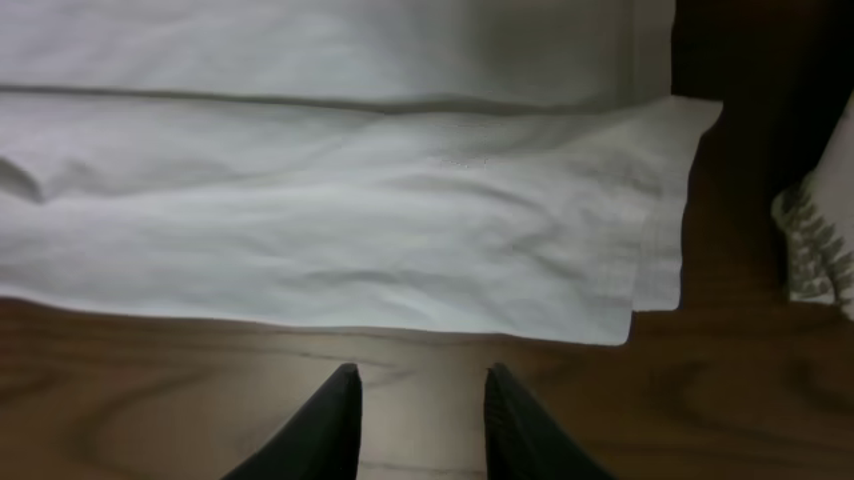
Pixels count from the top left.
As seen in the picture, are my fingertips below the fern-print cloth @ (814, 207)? yes
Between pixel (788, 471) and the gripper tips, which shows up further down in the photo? pixel (788, 471)
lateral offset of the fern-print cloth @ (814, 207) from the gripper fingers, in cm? right: 17.5 centimeters
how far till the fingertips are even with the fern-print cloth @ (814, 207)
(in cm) 11.1 centimeters
